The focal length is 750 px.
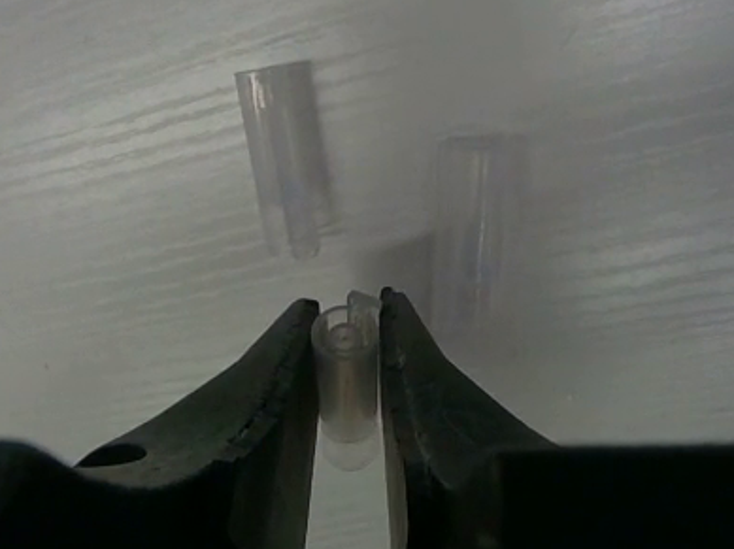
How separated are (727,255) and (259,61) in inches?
4.20

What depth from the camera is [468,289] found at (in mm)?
165

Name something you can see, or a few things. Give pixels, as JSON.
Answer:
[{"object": "small clear pen cap", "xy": [346, 366]}]

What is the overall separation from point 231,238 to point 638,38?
0.097m

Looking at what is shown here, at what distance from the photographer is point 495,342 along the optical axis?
0.168 meters

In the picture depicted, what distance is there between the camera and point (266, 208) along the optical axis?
0.549ft

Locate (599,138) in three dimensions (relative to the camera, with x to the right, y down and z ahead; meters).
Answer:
(0.048, -0.028, 0.151)

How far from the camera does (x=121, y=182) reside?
0.171 m

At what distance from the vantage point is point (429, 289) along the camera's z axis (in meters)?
0.167

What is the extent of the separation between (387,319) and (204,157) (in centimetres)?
6.5

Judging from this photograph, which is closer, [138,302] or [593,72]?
[593,72]

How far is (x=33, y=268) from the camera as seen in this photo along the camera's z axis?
0.182 m

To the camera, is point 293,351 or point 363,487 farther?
point 363,487

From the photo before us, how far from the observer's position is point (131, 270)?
17.8cm

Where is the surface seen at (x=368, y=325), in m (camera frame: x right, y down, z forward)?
(0.000, 0.010, 0.154)

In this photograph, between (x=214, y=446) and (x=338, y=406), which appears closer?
(x=214, y=446)

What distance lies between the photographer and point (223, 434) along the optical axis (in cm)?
8.2
